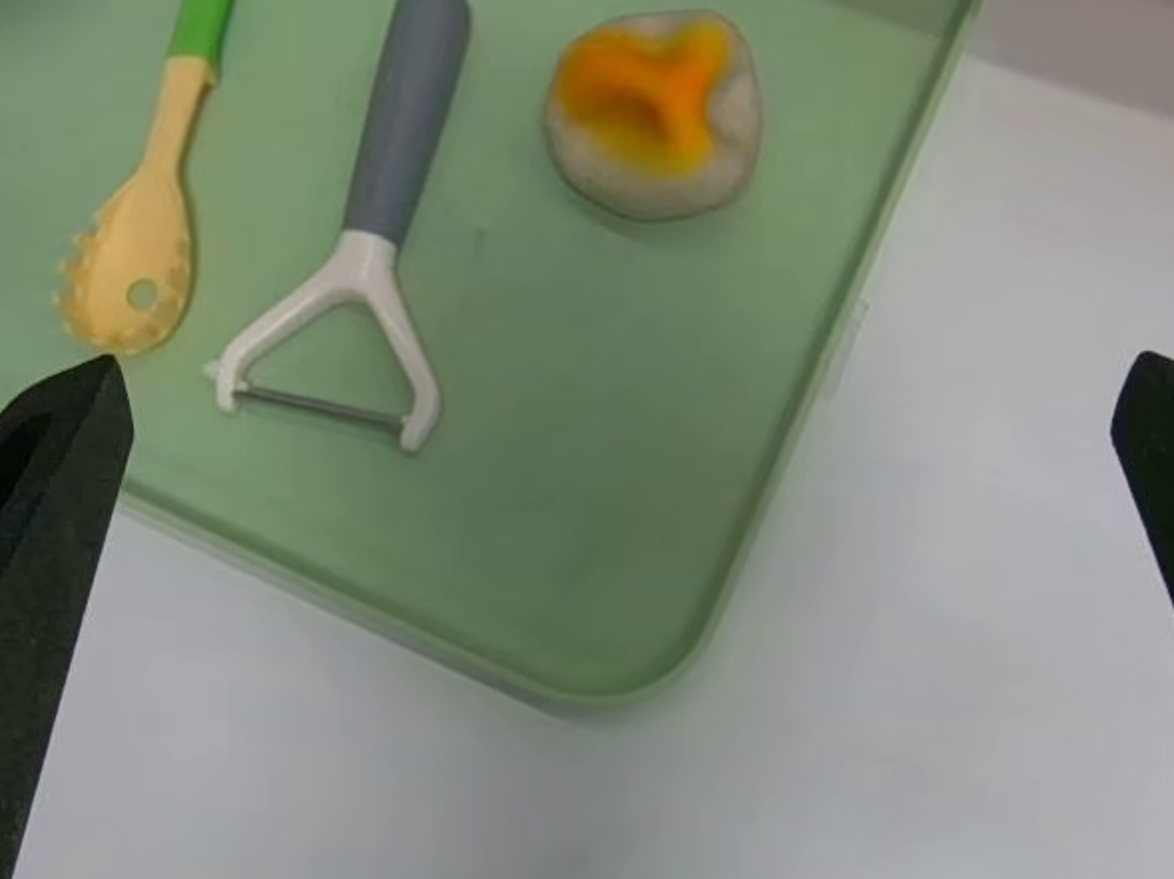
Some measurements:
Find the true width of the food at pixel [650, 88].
2.3 in

